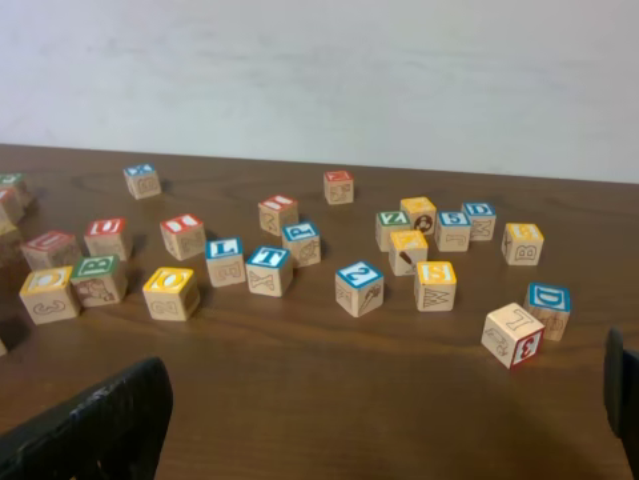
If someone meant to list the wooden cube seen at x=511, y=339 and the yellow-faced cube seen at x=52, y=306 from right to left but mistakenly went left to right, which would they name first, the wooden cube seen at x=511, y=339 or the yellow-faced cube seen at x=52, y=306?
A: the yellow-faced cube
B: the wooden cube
A
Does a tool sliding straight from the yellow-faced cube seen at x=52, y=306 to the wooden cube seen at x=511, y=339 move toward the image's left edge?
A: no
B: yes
A
